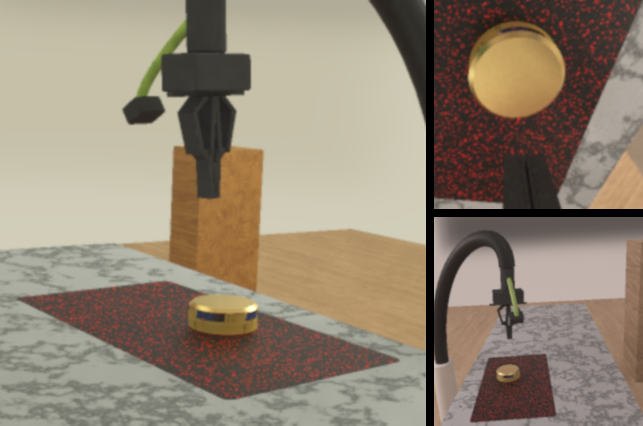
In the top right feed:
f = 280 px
The can seen at (515, 69) lies at roughly 9.4 in from the camera.
Straight-line distance, the surface at (503, 8) to the can seen at (515, 69): 2.2 in.
From the viewpoint of this photo, the surface at (498, 34) is 8.9 in away.
In this image, the depth of the surface at (471, 98) is roughly 11.2 in.
From where the picture was taken, the surface at (554, 24) is about 10.3 in away.
Straight-line distance, the surface at (471, 98) to the surface at (498, 34): 3.4 in.
